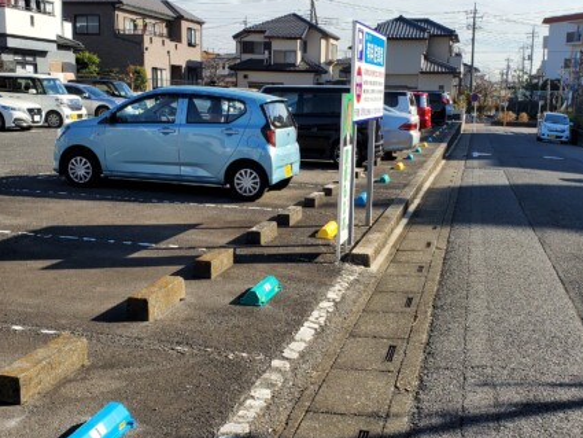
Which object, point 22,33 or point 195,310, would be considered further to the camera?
point 22,33

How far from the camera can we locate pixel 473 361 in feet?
15.5

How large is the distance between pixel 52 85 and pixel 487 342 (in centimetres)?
2341

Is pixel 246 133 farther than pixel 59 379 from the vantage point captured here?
Yes

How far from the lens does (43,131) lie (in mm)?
23906

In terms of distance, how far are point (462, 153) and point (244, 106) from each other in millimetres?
16056

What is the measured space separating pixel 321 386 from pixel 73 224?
5.22 m

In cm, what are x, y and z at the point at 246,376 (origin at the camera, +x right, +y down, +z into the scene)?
(-28, 98, 438)

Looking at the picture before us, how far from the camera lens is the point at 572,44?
68.6 meters

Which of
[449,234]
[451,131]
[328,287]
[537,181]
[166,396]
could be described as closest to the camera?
[166,396]

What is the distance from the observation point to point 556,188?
1432 centimetres

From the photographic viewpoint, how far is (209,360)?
4.60m

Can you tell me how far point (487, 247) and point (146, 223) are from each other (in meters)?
4.22

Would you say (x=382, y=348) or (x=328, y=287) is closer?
(x=382, y=348)

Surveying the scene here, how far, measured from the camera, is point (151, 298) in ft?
17.2

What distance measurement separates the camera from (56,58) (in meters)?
38.1

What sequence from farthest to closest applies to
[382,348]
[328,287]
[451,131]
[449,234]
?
1. [451,131]
2. [449,234]
3. [328,287]
4. [382,348]

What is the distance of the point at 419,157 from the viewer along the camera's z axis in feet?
64.2

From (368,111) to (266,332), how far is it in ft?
11.7

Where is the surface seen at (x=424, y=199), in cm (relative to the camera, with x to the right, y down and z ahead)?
(245, -35, 1292)

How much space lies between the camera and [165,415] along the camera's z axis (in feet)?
12.6

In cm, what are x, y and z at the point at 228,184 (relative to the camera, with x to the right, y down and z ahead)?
(-94, -51, 1066)

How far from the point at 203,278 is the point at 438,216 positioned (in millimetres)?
5672
